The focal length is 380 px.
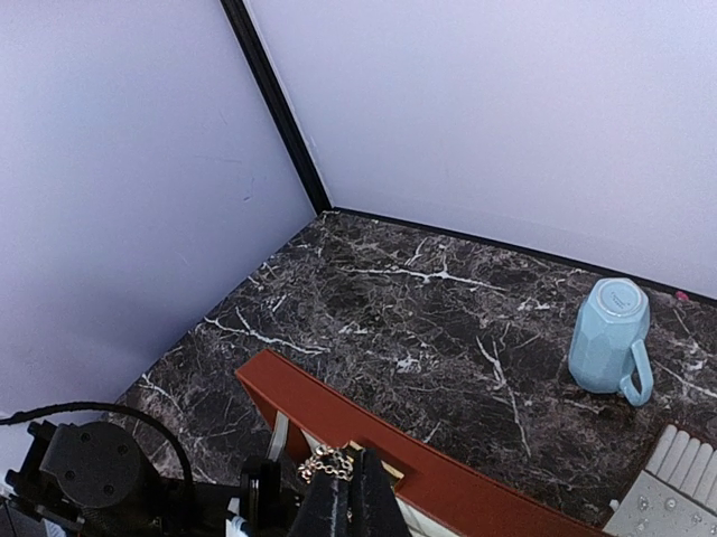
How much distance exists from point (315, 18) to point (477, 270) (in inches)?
18.90

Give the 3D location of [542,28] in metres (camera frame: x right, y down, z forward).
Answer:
(0.220, -0.272, 0.336)

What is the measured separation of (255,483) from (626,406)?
0.37 meters

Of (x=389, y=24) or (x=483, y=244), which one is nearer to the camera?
(x=389, y=24)

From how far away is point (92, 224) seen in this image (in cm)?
54.8

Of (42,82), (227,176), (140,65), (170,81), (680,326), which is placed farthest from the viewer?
(227,176)

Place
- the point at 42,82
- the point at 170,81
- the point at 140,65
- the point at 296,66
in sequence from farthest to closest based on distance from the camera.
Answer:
the point at 296,66, the point at 170,81, the point at 140,65, the point at 42,82

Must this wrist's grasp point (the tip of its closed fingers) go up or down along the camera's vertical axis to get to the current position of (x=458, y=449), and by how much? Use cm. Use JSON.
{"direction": "down", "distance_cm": 13.5}

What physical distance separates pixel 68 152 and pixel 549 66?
0.70 metres

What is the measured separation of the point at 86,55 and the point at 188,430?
616 mm

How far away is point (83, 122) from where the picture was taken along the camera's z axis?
0.49 meters

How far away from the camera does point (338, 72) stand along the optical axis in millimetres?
591

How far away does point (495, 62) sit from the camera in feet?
1.33

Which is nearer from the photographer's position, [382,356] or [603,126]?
[603,126]

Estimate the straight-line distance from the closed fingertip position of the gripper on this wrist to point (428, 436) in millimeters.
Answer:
329

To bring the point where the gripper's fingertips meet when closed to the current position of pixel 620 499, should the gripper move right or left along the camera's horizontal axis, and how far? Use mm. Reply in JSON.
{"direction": "right", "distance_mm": 241}

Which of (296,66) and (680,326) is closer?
(680,326)

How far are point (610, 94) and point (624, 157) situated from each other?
0.08 metres

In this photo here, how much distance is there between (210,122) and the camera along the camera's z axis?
659 millimetres

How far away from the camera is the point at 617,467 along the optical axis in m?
0.27

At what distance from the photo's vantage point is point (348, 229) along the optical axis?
2.457ft

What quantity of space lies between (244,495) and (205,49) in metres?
0.71

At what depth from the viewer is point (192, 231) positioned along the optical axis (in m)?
0.69

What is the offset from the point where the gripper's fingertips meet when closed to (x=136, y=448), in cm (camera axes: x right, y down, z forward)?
(-12.3, 5.1, 8.9)

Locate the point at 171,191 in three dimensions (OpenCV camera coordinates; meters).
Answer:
(-0.321, -0.142, 0.642)

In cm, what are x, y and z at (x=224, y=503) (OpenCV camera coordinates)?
(-8.6, 16.3, 22.4)

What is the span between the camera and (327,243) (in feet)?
2.42
